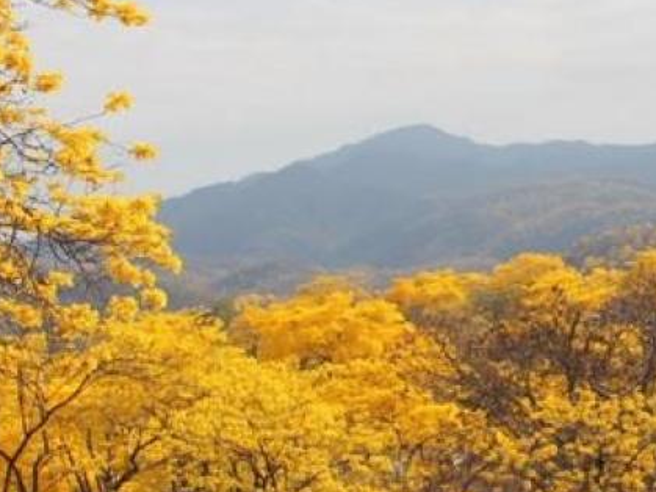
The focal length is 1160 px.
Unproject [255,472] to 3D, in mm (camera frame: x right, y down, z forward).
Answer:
(-942, 3085, 16036)

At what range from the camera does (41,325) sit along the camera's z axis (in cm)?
1080

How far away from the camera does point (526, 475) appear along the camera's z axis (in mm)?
22429

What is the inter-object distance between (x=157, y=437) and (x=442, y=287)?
199 ft

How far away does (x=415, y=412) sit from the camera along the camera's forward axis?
26.4 metres

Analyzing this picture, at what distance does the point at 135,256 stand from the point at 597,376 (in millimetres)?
21319

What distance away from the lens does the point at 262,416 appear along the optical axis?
53.0 feet

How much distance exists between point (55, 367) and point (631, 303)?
18.6m

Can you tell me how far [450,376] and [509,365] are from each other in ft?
8.48

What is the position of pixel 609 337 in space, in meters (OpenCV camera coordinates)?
(7.66, 2.49, 30.79)

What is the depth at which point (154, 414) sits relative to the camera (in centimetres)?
2054

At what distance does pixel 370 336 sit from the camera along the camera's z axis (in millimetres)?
42198

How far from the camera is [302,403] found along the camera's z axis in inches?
666

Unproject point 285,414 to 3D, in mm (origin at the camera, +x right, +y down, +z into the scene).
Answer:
(-547, 2329, 16225)

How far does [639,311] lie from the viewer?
33.1 metres

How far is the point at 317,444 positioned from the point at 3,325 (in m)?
7.09

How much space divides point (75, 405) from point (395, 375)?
1072 centimetres

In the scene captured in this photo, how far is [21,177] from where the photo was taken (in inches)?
383
